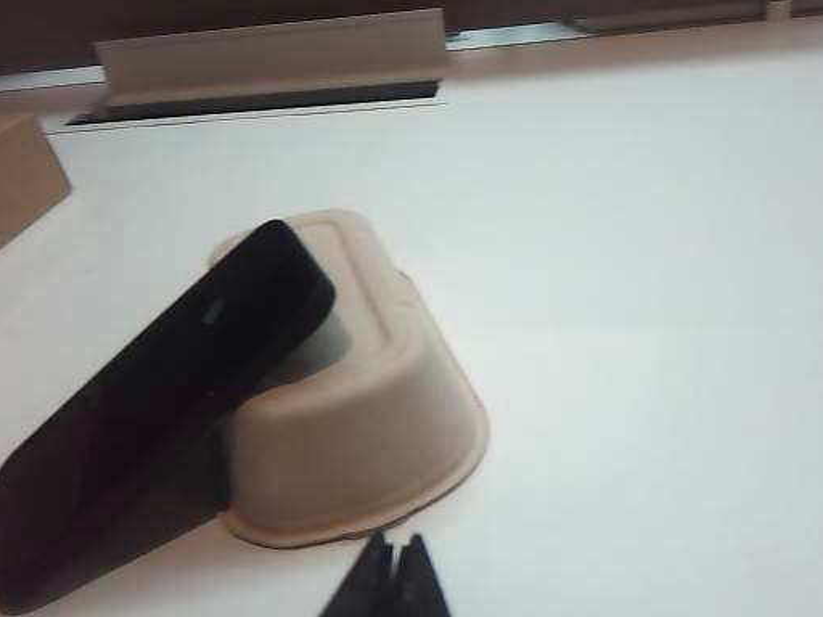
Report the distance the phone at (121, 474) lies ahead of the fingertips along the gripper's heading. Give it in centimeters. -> 12.0cm.
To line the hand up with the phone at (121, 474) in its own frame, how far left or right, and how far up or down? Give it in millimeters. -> 115mm to the left / 112mm down.
